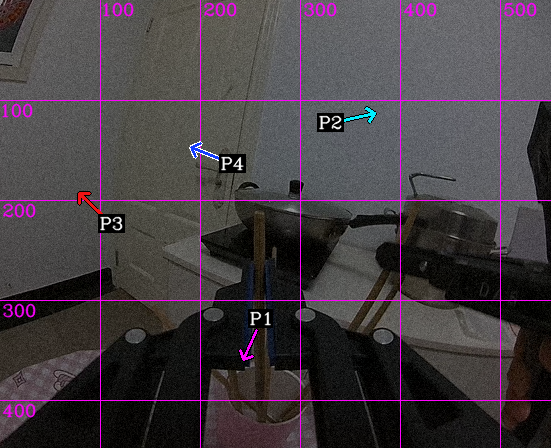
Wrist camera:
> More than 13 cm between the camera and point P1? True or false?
False
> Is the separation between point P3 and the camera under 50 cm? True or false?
False
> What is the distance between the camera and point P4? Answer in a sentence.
Point P4 has a depth from the camera of 106.9 cm.
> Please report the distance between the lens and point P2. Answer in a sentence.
Point P2 sits 76.4 cm from the camera.
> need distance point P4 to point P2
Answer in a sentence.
Point P4 and point P2 sit about 79.2 cm from each other.
